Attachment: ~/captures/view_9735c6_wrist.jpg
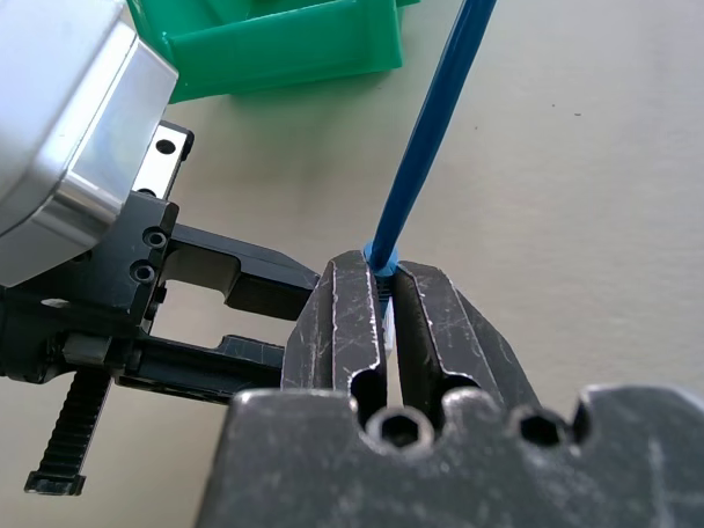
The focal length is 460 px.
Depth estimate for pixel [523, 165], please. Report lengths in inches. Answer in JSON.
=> {"estimate_in": 7}
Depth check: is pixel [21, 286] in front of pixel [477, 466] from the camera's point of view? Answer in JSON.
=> {"estimate": false}
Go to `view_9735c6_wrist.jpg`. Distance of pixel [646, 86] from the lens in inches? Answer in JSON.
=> {"estimate_in": 6}
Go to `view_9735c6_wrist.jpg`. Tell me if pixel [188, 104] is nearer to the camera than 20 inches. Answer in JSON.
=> {"estimate": true}
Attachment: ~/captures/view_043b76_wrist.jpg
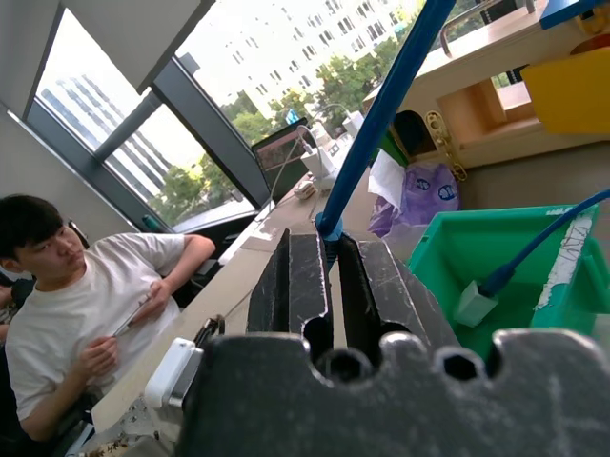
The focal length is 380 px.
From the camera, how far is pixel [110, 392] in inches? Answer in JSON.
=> {"estimate_in": 28}
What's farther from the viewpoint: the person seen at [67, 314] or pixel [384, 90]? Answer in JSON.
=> {"estimate": "person seen at [67, 314]"}
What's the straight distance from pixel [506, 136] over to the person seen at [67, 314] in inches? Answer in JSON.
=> {"estimate_in": 41}
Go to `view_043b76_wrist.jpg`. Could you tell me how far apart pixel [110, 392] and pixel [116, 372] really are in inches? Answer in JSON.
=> {"estimate_in": 11}
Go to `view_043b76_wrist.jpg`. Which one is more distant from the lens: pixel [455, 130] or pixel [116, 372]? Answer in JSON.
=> {"estimate": "pixel [116, 372]"}
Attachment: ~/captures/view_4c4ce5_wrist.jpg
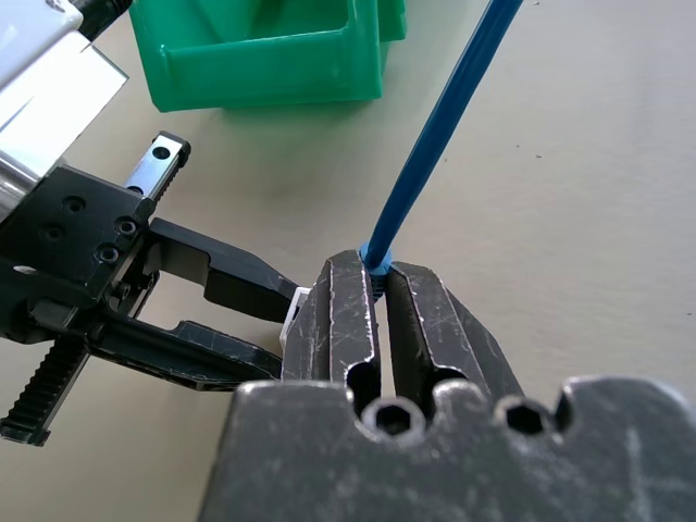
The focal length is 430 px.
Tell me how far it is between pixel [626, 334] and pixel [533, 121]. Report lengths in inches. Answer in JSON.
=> {"estimate_in": 4}
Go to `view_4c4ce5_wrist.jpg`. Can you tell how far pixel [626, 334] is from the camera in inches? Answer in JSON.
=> {"estimate_in": 5}
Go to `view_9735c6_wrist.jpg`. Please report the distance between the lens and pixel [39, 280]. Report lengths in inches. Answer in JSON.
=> {"estimate_in": 4}
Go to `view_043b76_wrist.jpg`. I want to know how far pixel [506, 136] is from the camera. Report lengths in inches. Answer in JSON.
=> {"estimate_in": 16}
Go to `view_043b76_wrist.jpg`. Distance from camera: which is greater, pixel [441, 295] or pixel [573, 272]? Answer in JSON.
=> {"estimate": "pixel [441, 295]"}
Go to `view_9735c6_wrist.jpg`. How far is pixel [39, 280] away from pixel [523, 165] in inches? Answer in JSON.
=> {"estimate_in": 6}
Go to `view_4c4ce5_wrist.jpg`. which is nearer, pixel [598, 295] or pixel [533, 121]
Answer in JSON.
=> {"estimate": "pixel [598, 295]"}
